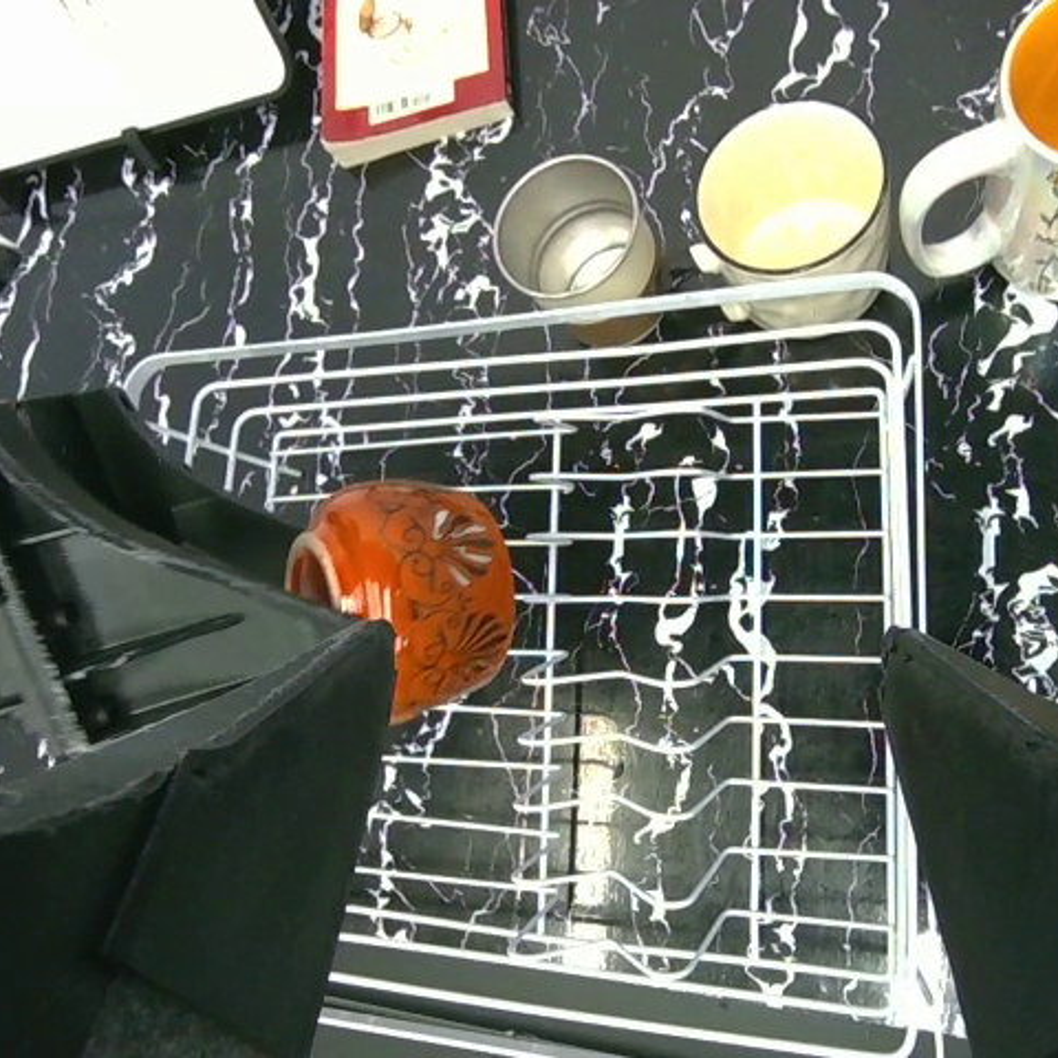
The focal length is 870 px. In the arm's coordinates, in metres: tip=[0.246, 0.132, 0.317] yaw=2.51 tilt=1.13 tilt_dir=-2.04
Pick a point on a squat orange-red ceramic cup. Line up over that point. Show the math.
Squat orange-red ceramic cup: pixel (408, 556)
Where the gripper would land: (835, 711)
Error right in the image ≈ -0.107 m
Error up in the image ≈ 0.042 m
Image right, in the arm's axes = (cos(yaw), sin(yaw)) = (cos(2.51), sin(2.51)) = (-0.807, 0.590)
Image up, in the arm's axes = (-sin(yaw), cos(yaw)) = (-0.590, -0.807)
Move = error right * image right + error up * image up = -0.107 * (-0.807, 0.590) + 0.042 * (-0.590, -0.807) = (0.062, -0.097) m
Target = tip + move = (0.246, 0.132) + (0.062, -0.097) = (0.308, 0.035) m
Distance to move = sqrt(0.062^2 + (-0.097)^2) = 0.115 m
Lined up before the move (within 0.02 m)? 0.115 >= 0.02, so no
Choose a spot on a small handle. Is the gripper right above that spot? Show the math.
Small handle: pixel (988, 148)
Where the gripper would land: (835, 711)
Error right in the image ≈ 0.086 m
Error up in the image ≈ 0.215 m
Image right, in the arm's axes = (cos(yaw), sin(yaw)) = (cos(2.51), sin(2.51)) = (-0.807, 0.590)
Image up, in the arm's axes = (-sin(yaw), cos(yaw)) = (-0.590, -0.807)
Move = error right * image right + error up * image up = 0.086 * (-0.807, 0.590) + 0.215 * (-0.590, -0.807) = (-0.196, -0.123) m
Target = tip + move = (0.246, 0.132) + (-0.196, -0.123) = (0.050, 0.009) m
Distance to move = sqrt((-0.196)^2 + (-0.123)^2) = 0.231 m
Lined up (within 0.02 m)? 0.231 >= 0.02, so no
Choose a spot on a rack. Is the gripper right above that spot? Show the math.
Rack: pixel (664, 810)
Where the gripper would land: (835, 711)
Error right in the image ≈ -0.089 m
Error up in the image ≈ -0.048 m
Image right, in the arm's axes = (cos(yaw), sin(yaw)) = (cos(2.51), sin(2.51)) = (-0.807, 0.590)
Image up, in the arm's axes = (-sin(yaw), cos(yaw)) = (-0.590, -0.807)
Move = error right * image right + error up * image up = -0.089 * (-0.807, 0.590) + (-0.048) * (-0.590, -0.807) = (0.100, -0.014) m
Target = tip + move = (0.246, 0.132) + (0.100, -0.014) = (0.346, 0.118) m
Distance to move = sqrt(0.100^2 + (-0.014)^2) = 0.101 m
Lined up (within 0.02 m)? 0.101 >= 0.02, so no
